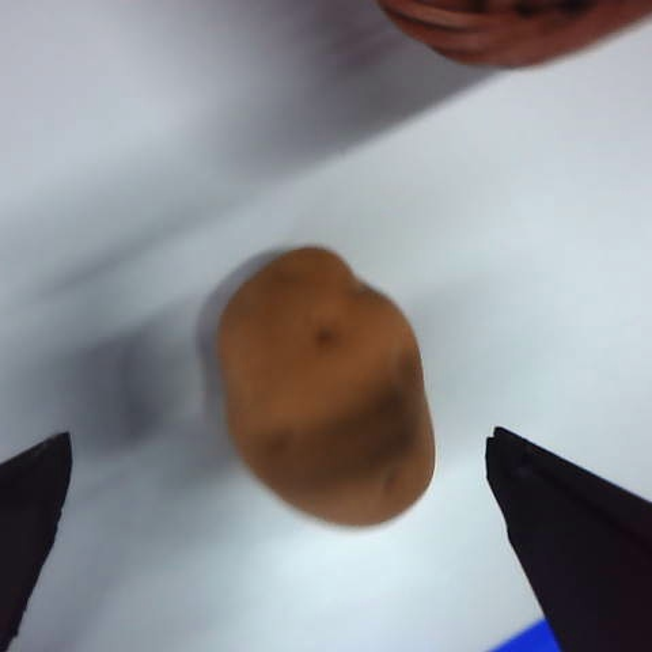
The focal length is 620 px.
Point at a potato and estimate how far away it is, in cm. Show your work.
Pixel: (325, 385)
Endpoints: (298, 247), (345, 526)
Apparent span = √((345 - 298)² + (526 - 247)²) = 283 px
Real span ≈ 9.4 cm
Depth = focal length × real span / apparent span = 620 × 9.4 / 283 = 20.6 cm
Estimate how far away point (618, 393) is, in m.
0.253
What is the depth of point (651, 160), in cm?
26.7
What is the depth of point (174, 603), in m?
0.232
